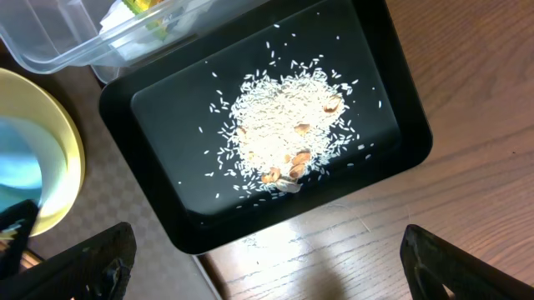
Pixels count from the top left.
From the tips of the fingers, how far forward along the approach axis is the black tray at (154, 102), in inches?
8.1 inches

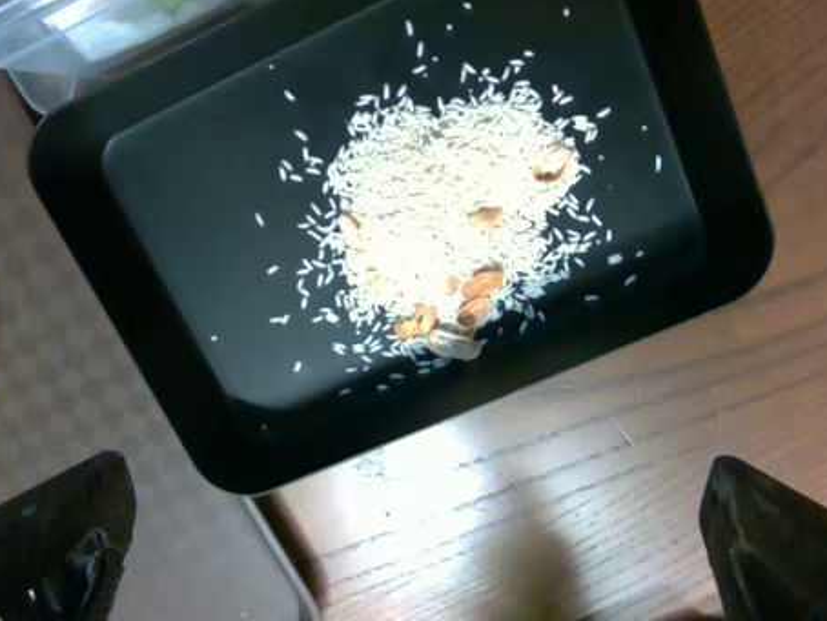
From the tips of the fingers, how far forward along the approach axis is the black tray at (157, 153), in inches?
8.0 inches

